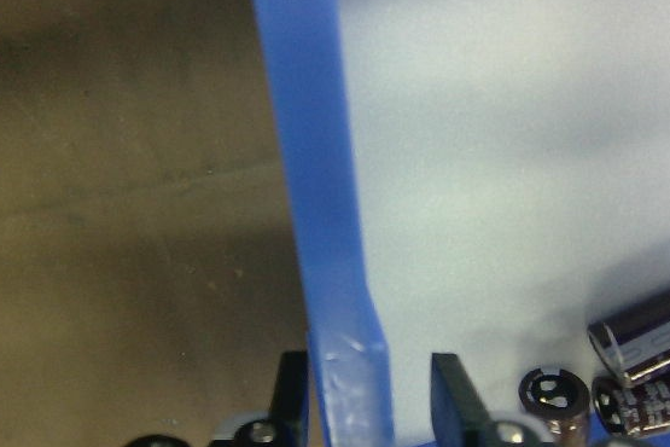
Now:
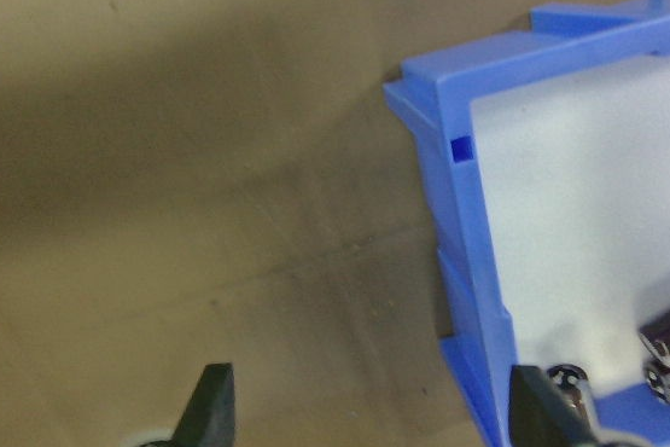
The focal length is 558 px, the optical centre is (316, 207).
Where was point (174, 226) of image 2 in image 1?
out of view
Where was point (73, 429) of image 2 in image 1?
out of view
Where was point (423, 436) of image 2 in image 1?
out of view
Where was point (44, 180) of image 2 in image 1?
out of view
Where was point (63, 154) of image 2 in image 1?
out of view
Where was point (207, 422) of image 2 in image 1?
on the gripper
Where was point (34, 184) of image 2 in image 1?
out of view
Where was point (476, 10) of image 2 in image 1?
out of view
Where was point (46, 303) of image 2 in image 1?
out of view
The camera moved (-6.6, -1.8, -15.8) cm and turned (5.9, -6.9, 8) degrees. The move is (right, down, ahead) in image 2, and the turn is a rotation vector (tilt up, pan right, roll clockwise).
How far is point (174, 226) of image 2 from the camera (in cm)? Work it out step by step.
In image 1: out of view, so can't triangulate
Depth by eye ≈ 32.6 cm
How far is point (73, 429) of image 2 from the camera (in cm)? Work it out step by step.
In image 1: out of view, so can't triangulate
Depth by eye ≈ 36.7 cm
